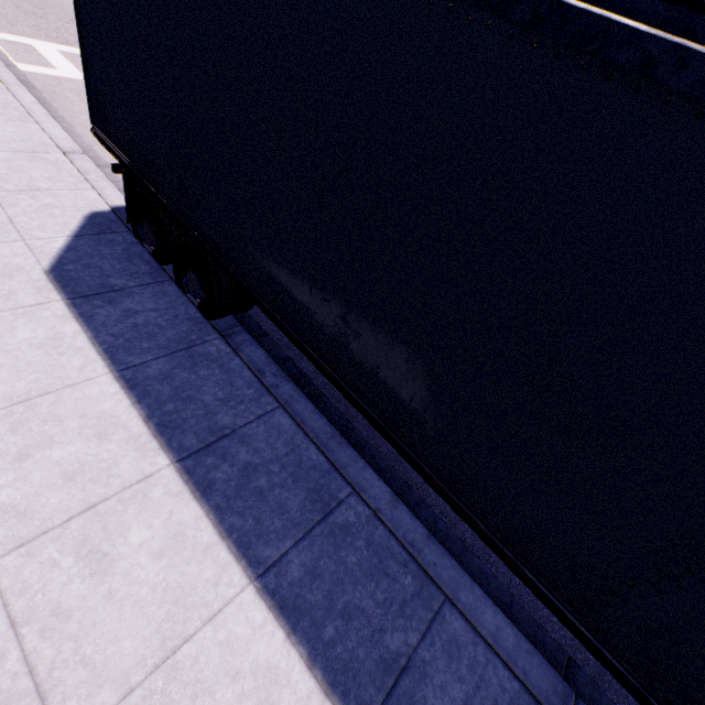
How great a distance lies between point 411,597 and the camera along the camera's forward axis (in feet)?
10.3

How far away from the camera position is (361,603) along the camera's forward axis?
118 inches

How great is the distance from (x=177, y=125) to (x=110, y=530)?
3.78 meters

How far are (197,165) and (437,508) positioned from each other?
4.57 m

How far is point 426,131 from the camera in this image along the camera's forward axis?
1.97 m

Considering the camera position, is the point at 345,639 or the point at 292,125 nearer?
the point at 292,125

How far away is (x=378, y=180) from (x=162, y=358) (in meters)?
3.11

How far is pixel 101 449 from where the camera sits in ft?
10.3

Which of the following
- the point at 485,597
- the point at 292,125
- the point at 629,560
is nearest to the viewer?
the point at 629,560

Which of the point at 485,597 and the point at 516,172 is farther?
the point at 485,597

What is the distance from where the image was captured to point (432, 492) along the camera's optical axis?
4.27m

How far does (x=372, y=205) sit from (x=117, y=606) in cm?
330

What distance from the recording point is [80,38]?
432 cm

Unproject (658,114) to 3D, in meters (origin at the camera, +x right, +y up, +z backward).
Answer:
(1.19, 0.93, -1.37)

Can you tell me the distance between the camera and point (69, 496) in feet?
9.25

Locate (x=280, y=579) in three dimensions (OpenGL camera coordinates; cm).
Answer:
(-59, -187, -290)

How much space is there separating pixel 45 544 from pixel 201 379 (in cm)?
185

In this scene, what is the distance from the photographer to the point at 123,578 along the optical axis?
2584mm

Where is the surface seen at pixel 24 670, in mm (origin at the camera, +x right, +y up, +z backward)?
(-1994, -1933, -2145)

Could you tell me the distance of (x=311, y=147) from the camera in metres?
2.55

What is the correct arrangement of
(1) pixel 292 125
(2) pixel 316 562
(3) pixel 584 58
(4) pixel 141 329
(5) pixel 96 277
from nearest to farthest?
(3) pixel 584 58 < (1) pixel 292 125 < (2) pixel 316 562 < (4) pixel 141 329 < (5) pixel 96 277

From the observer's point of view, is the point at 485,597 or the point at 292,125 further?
the point at 485,597

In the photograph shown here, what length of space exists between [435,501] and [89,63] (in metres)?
6.87
